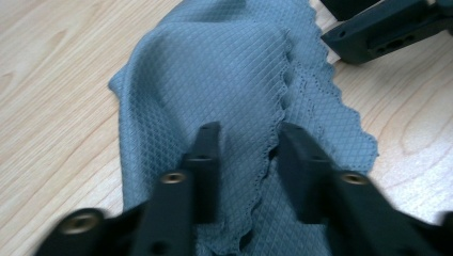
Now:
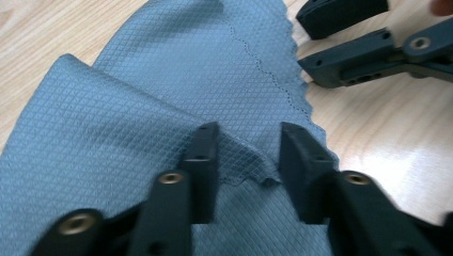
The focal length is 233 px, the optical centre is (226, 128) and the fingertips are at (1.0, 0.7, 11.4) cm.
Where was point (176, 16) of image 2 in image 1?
[201, 16]
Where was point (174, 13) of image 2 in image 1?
[199, 13]
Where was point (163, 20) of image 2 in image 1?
[190, 21]
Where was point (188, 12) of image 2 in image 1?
[212, 10]
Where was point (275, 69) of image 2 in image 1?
[299, 57]
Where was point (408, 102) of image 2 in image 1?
out of view
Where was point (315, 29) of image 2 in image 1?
[340, 8]
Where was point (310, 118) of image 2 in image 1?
[341, 101]
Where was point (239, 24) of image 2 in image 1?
[261, 17]
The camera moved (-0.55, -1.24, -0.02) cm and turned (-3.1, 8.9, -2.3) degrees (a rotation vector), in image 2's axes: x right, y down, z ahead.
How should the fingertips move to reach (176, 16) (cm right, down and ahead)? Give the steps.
Match in image 1: (201, 16)
Lens distortion: small
Corrected for the turn = (201, 16) rotated by (3.1, -8.9, 2.3) degrees = (167, -5)
Shift in y = -5 - 16 = -21 px
Pixels from centre = -5 - 128 = -133 px
Depth = (focal length * move down - pixels from centre * move ahead) / shift = (233 * (-1.24) - (-133) * (-0.02)) / (-21) = (-288.92 - 2.66) / (-21) = -291.58 / (-21) = 13.9 cm
Right of the camera = (x - centre x) * depth / focal length = (176 - 226) * 13.9 / 233 = -3.0 cm
Down from the camera = (y - centre y) * depth / focal length = (16 - 128) * 13.9 / 233 = -6.7 cm
Offset = (right, down, depth) - fingertips = (-3.0, -6.7, 13.9) - (1.0, 0.7, 11.4) = (-4.0, -7.4, 2.5) cm
Is that point where the fingertips would close? no
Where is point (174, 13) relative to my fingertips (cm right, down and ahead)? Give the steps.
Match in image 1: (199, 13)
Lens distortion: small
Corrected for the turn = (199, 13) rotated by (3.1, -8.9, 2.3) degrees = (165, -9)
Shift in y = -9 - 13 = -22 px
Pixels from centre = -9 - 128 = -137 px
Depth = (focal length * move down - pixels from centre * move ahead) / shift = (233 * (-1.24) - (-137) * (-0.02)) / (-22) = (-288.92 - 2.74) / (-22) = -291.66 / (-22) = 13.3 cm
Right of the camera = (x - centre x) * depth / focal length = (174 - 226) * 13.3 / 233 = -3.0 cm
Down from the camera = (y - centre y) * depth / focal length = (13 - 128) * 13.3 / 233 = -6.6 cm
Offset = (right, down, depth) - fingertips = (-3.0, -6.6, 13.3) - (1.0, 0.7, 11.4) = (-4.0, -7.3, 1.9) cm
Is that point where the fingertips would close? no
